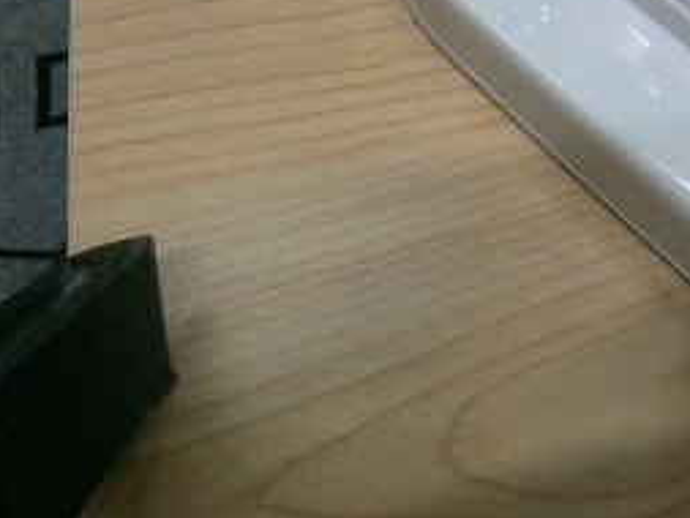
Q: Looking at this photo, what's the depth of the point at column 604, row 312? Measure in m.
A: 0.100 m
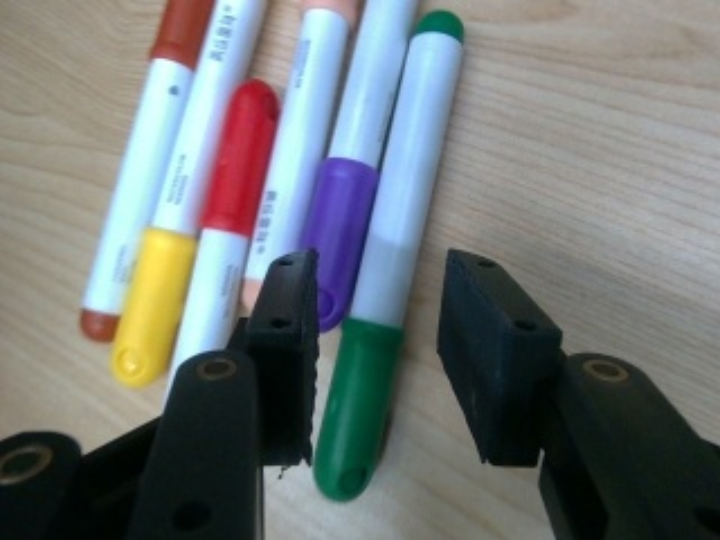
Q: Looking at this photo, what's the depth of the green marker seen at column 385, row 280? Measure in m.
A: 0.128 m
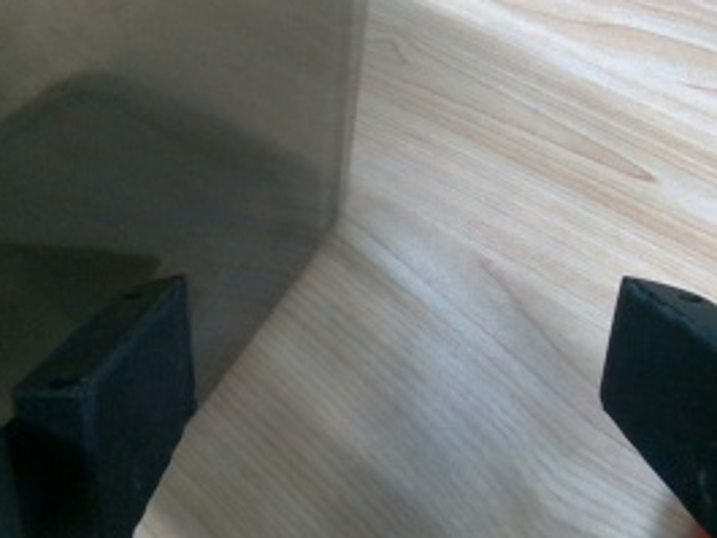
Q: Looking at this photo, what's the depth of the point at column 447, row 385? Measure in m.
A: 0.148 m
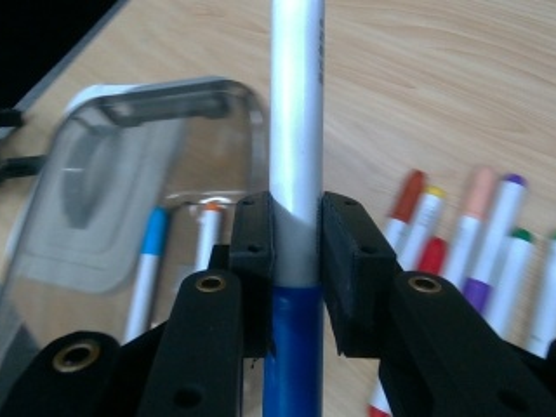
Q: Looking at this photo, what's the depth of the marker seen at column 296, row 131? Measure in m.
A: 0.098 m
